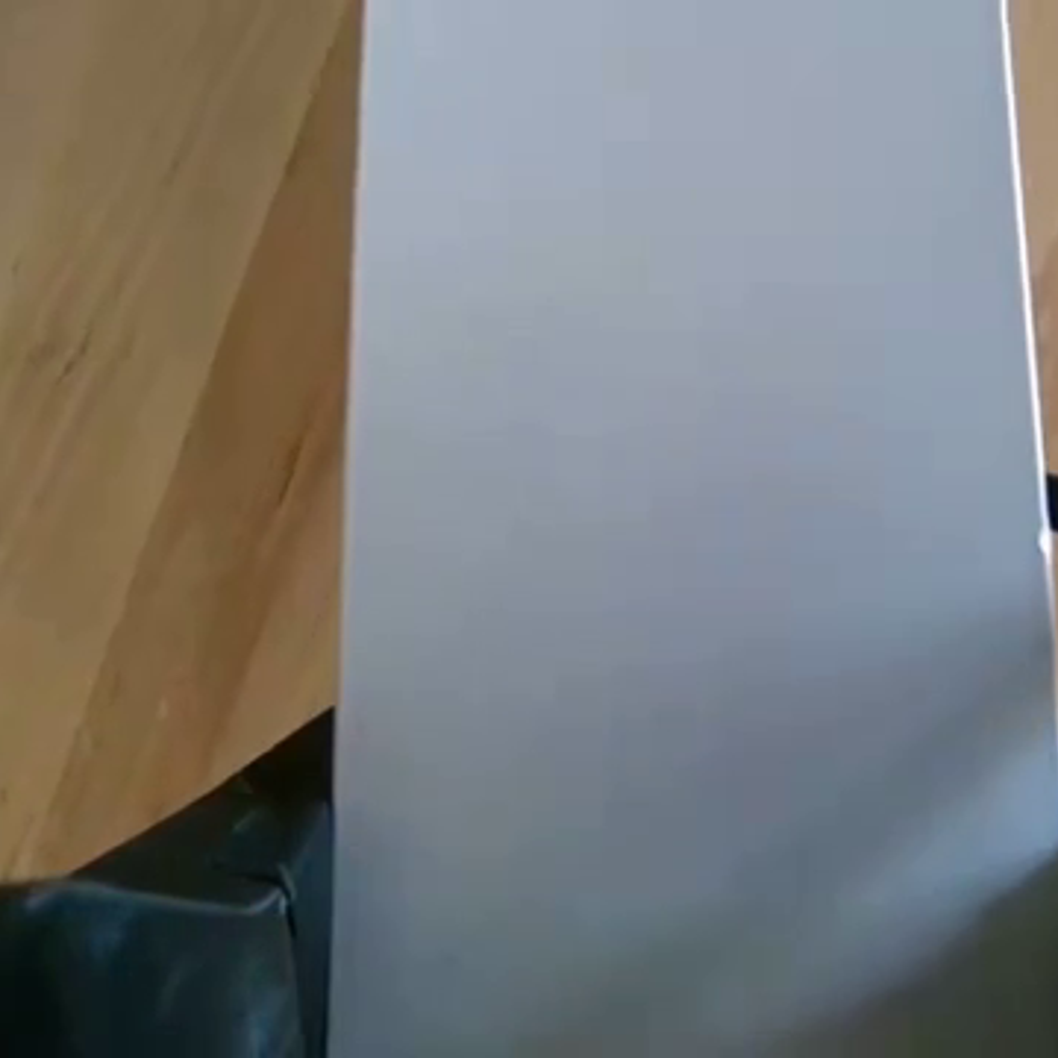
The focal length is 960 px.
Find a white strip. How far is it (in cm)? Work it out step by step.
Pixel: (703, 765)
Edge pixels: (351, 529), (1041, 529)
Apparent size = 1041 - 351 = 690 px
Physical size ≈ 4.7 cm
Depth = focal length * physical size / apparent size = 960 * 4.7 / 690 = 6.5 cm
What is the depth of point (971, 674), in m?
0.063
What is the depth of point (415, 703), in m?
0.065
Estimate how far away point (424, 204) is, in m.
0.070
